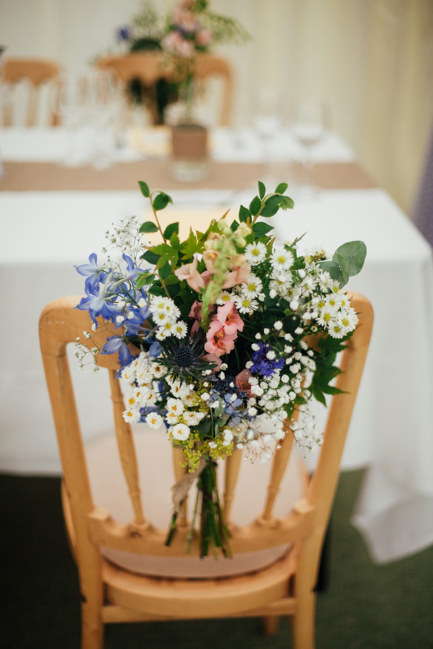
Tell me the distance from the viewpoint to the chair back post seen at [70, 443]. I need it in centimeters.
It's 112.2 centimeters away.
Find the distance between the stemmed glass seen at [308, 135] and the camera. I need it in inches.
It's 63.5 inches away.
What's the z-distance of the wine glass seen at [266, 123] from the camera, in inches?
I'd say 65.1 inches.
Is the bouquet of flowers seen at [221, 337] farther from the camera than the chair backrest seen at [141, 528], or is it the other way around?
The more distant is the chair backrest.
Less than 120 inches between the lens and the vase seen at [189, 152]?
Yep
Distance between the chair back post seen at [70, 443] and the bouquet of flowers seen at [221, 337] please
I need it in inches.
My estimate is 11.6 inches.
